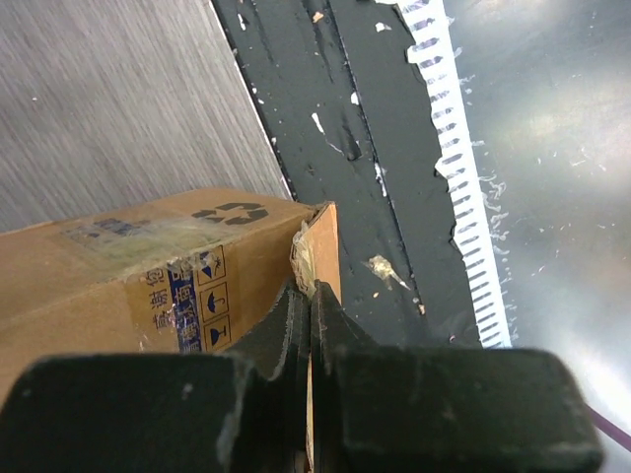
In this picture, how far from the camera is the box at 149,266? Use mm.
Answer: 128 mm
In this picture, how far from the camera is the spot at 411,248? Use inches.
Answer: 11.2 in
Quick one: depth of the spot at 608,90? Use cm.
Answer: 27.3 cm
